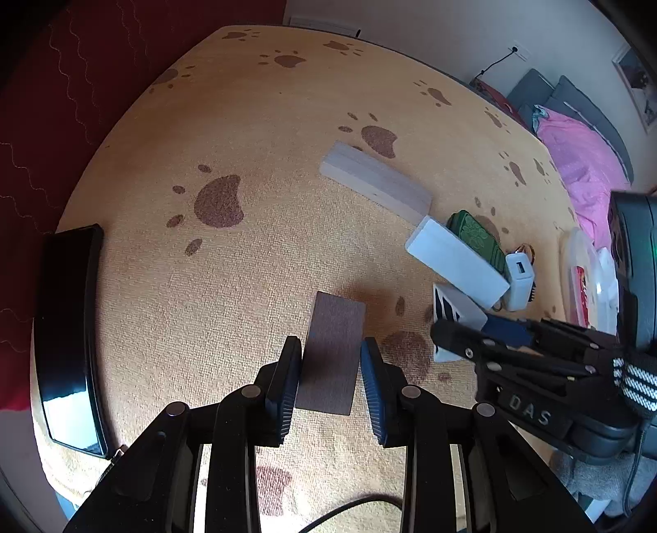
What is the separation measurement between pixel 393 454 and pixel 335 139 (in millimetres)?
254

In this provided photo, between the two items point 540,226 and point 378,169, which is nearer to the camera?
point 378,169

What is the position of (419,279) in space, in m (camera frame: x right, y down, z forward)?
(0.066, 0.000, 0.180)

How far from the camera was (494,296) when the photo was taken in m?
0.17

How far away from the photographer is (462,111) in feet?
0.94

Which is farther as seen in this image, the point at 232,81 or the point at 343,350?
the point at 232,81

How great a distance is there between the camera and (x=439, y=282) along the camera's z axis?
18.4 centimetres

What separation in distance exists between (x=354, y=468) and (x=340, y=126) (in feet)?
0.91

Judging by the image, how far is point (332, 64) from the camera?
0.800 feet

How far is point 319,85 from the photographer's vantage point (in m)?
0.22

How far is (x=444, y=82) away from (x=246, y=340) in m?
0.49

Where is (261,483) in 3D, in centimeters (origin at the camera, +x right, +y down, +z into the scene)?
(-4.2, 12.7, 11.5)

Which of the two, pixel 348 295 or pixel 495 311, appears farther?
pixel 495 311

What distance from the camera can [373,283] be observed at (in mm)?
169

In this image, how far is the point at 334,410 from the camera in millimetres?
110

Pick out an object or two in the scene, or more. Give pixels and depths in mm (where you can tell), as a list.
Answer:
- pink blanket (575, 156)
- black glossy slab (70, 328)
- paw-print rug (230, 287): 146 mm
- clear plastic container (587, 279)
- dark brown block (334, 352): 119 mm

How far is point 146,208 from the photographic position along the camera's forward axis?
14.3cm

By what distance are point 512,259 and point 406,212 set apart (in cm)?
9.8
